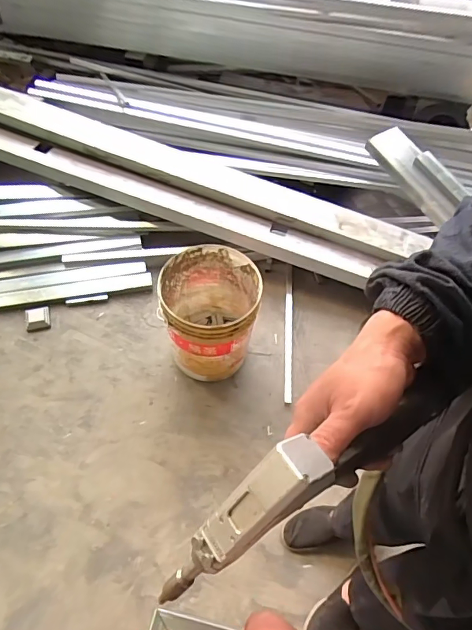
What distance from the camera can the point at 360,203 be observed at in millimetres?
1940

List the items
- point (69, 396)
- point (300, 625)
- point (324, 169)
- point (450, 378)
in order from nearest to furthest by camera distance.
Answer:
point (450, 378), point (300, 625), point (69, 396), point (324, 169)

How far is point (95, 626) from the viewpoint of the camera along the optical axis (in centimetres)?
106.9

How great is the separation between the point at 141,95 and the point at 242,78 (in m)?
0.495

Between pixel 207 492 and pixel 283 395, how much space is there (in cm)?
39.2

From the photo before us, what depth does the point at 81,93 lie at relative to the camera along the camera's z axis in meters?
2.089

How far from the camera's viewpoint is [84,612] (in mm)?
1082

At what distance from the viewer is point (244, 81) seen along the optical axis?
7.223 ft

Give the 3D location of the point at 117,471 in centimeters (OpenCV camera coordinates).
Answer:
(-35.8, 47.5, 128.1)

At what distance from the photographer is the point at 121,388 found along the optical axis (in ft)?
4.684

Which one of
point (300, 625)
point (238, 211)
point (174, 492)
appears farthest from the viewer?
point (238, 211)

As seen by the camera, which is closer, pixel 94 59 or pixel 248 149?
pixel 248 149

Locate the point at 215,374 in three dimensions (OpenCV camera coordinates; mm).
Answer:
(-67, 199, 1425)

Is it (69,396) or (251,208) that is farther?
(251,208)

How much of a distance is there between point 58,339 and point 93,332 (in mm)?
124

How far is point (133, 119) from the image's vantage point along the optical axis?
1948 millimetres

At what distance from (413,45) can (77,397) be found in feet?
6.363

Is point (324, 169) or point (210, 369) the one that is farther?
point (324, 169)

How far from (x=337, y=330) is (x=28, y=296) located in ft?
3.850

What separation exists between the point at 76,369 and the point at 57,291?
0.383 m

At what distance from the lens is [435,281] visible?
352mm

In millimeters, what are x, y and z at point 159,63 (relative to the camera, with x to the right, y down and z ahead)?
(-388, -1248, 2280)

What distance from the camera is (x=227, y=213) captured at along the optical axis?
5.476 feet
